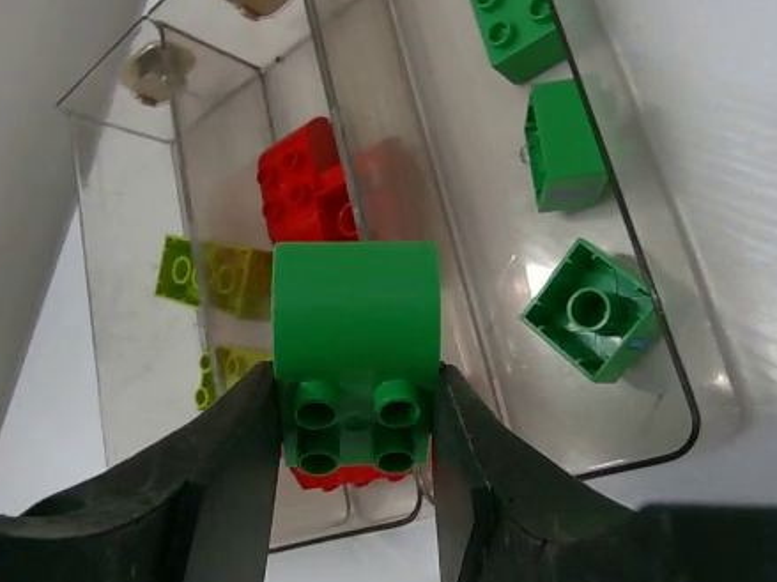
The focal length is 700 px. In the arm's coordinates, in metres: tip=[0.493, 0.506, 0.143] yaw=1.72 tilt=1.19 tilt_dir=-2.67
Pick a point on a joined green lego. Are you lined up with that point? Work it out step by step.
Joined green lego: pixel (519, 32)
Going straight down, the gripper lands at: (564, 401)
Error right in the picture ≈ 0.001 m
Error up in the picture ≈ 0.123 m
Picture right, in the arm's axes = (cos(yaw), sin(yaw)) = (cos(1.72), sin(1.72)) = (-0.149, 0.989)
Picture up, in the arm's axes = (-sin(yaw), cos(yaw)) = (-0.989, -0.149)
Move = error right × picture right + error up × picture up = 0.001 × (-0.149, 0.989) + 0.123 × (-0.989, -0.149) = (-0.122, -0.017) m
Target = tip + move = (0.493, 0.506) + (-0.122, -0.017) = (0.371, 0.489) m
Distance to move = √((-0.122)² + (-0.017)²) = 0.123 m
Lined up (within 0.02 m)? 0.123 ≥ 0.02, so no
